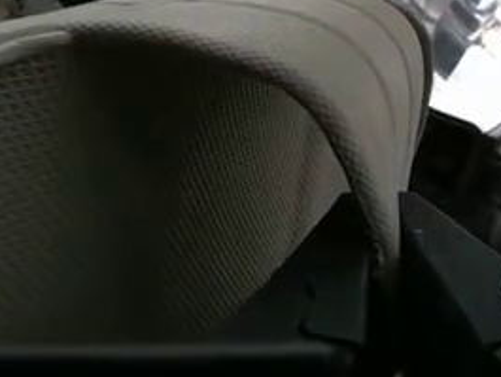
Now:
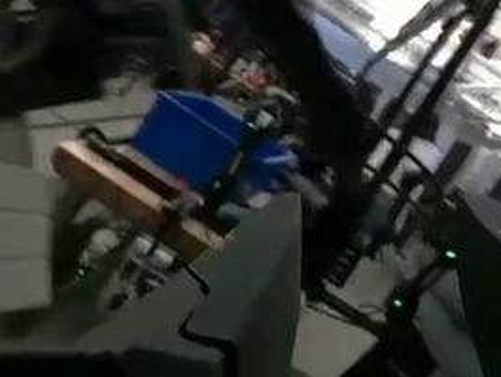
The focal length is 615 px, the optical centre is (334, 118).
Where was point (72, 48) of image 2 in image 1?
moved
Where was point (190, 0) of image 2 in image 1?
moved
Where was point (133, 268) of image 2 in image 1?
hidden
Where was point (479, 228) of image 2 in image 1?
on the gripper
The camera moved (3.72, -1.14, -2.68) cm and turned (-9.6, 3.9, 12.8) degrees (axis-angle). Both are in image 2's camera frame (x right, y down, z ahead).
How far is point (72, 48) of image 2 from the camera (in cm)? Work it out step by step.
In image 1: it moved, so can't triangulate
Depth by eye ≈ 38.1 cm
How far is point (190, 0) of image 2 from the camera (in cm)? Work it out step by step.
In image 1: it moved, so can't triangulate
Depth by eye ≈ 39.8 cm
